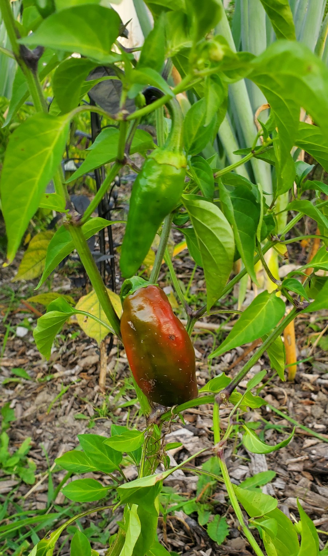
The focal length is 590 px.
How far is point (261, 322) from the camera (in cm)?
35.4
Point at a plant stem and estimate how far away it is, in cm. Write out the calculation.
Position in the image: (94, 276)
Edge pixels: (70, 223), (120, 337)
Span in pixels = √((120 - 70)² + (337 - 223)²) = 124 px
Real span ≈ 8.2 cm
Depth = focal length × real span / span in pixels = 590 × 8.2 / 124 = 39.0 cm
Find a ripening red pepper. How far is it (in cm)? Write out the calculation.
Position in the image: (157, 347)
Edge pixels: (129, 280), (178, 403)
Span in pixels = √((178 - 129)² + (403 - 280)²) = 132 px
Real span ≈ 9.1 cm
Depth = focal length × real span / span in pixels = 590 × 9.1 / 132 = 40.7 cm
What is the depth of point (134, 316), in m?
0.402
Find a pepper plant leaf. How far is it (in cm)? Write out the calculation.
Position in the image: (212, 243)
Edge pixels: (202, 198), (219, 297)
Span in pixels = √((219 - 202)² + (297 - 198)²) = 100 px
Real span ≈ 5.9 cm
Depth = focal length × real span / span in pixels = 590 × 5.9 / 100 = 34.8 cm
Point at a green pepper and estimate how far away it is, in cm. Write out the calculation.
Position in the image: (155, 196)
Edge pixels: (125, 277), (178, 104)
Span in pixels = √((178 - 125)² + (277 - 104)²) = 181 px
Real span ≈ 10.4 cm
Depth = focal length × real span / span in pixels = 590 × 10.4 / 181 = 33.9 cm
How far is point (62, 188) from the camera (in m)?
0.356
